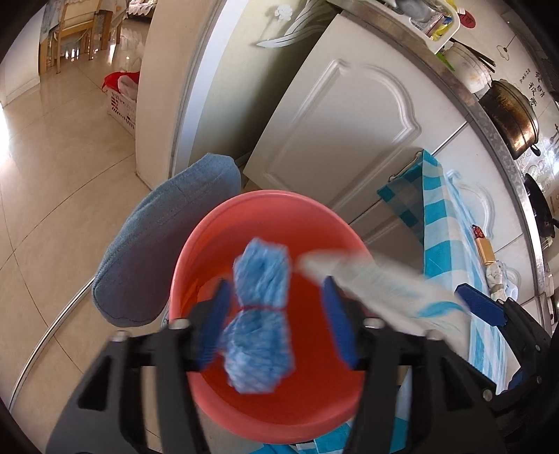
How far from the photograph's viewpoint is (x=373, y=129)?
0.46 m

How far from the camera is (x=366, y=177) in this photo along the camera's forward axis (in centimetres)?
54.8

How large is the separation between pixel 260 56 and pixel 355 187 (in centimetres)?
45.2

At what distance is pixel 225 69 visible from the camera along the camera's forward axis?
1.219ft

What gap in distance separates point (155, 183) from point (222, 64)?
42.5cm

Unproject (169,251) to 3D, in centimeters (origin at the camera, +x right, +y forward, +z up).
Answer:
(-10.5, 19.2, -2.3)

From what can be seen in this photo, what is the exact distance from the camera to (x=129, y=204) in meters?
0.62

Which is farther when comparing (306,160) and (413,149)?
(306,160)

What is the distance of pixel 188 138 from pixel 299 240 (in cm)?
36.5

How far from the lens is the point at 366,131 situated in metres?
0.47

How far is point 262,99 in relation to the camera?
0.61 metres

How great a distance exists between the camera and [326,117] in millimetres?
500

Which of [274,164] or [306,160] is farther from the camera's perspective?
[274,164]

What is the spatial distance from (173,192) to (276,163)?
0.53 metres

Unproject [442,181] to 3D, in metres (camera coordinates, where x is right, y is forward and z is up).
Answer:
(0.337, 0.329, 0.095)

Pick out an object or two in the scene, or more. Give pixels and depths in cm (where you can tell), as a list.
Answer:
- grey-blue stool cushion [164, 244]: 18.4 cm
- red band [262, 307]
- red basin [268, 416]

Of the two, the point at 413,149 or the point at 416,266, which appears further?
the point at 416,266

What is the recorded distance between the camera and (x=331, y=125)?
0.51 meters
